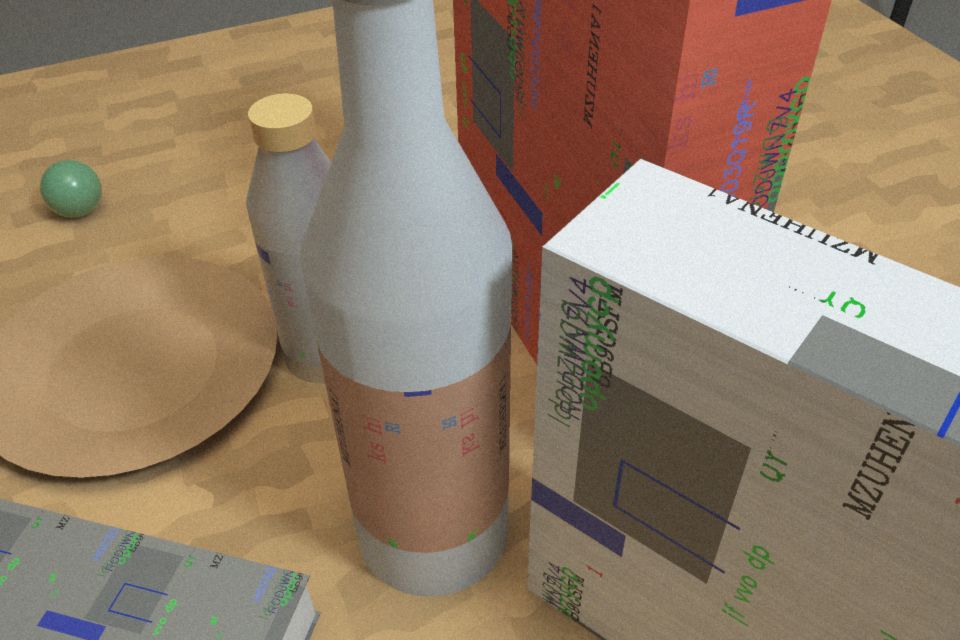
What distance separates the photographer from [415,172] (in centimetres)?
28.0

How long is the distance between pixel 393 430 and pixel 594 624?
145 mm

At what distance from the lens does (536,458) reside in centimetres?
35.5

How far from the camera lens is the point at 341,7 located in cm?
25.0

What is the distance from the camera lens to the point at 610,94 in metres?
0.35

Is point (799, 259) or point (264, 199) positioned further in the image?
point (264, 199)

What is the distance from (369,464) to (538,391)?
0.267ft

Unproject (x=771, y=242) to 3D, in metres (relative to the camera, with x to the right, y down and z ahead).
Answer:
(0.090, -0.024, 0.278)

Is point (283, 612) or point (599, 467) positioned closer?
point (599, 467)

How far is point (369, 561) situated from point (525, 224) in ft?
0.62

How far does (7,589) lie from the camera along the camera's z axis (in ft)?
1.30

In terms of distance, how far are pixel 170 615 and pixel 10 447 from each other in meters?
0.16

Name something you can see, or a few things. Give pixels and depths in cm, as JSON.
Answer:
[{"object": "plate", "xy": [130, 365], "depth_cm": 53.2}]

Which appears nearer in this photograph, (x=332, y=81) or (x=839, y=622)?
(x=839, y=622)

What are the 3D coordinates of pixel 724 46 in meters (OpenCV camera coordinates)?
(0.082, -0.092, 0.302)

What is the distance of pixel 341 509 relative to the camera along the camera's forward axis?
0.46 meters

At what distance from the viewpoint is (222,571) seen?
40.1 cm

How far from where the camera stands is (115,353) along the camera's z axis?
1.767ft
